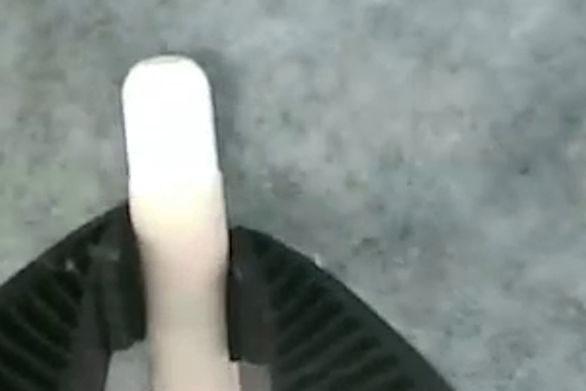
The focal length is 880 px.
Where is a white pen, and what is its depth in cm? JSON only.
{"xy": [174, 154], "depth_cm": 11.5}
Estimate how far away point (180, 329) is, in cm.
11.9
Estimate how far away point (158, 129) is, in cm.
11.4
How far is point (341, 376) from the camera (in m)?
0.10
